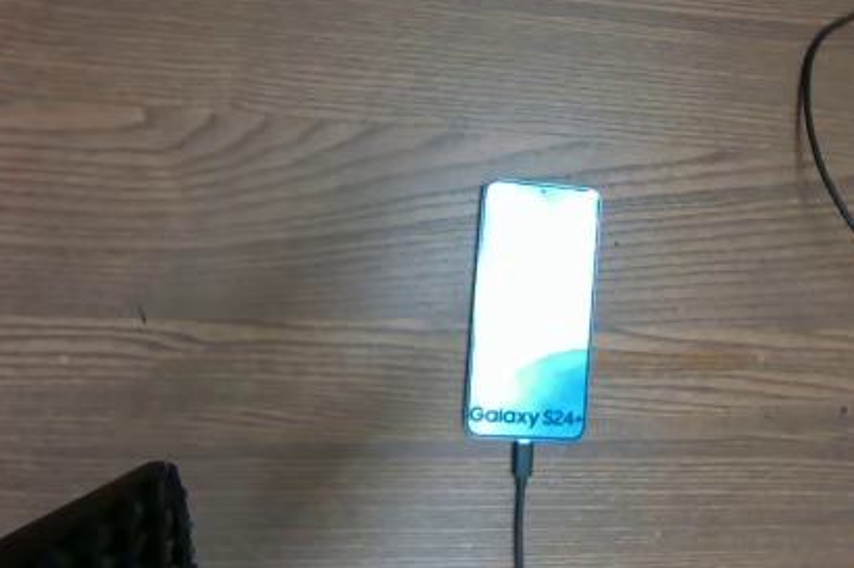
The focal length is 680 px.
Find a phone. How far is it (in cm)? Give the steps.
Pixel: (530, 329)
Endpoints: (524, 437), (542, 184)
Size in pixels = sqrt((542 - 524)^2 + (437 - 184)^2) = 254 px
Real size ≈ 15.6 cm
Distance from the camera = focal length * real size / size in pixels = 680 * 15.6 / 254 = 41.8 cm
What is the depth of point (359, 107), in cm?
41.3
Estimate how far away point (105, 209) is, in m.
0.381
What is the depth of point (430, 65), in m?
0.423
